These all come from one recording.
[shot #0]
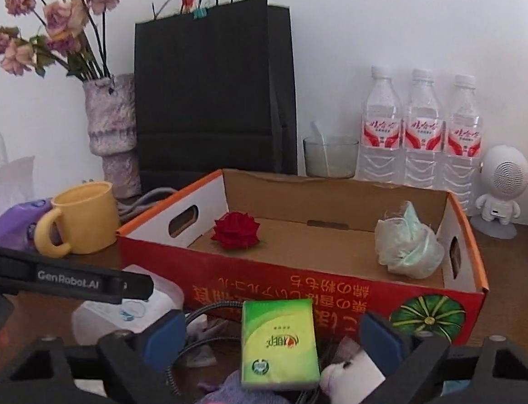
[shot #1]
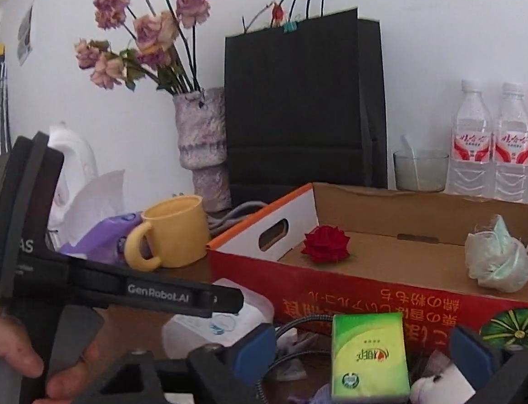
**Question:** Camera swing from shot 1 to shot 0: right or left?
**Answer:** right

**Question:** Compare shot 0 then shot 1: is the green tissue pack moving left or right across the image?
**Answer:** right

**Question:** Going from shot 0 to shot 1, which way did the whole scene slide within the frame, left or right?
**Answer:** right

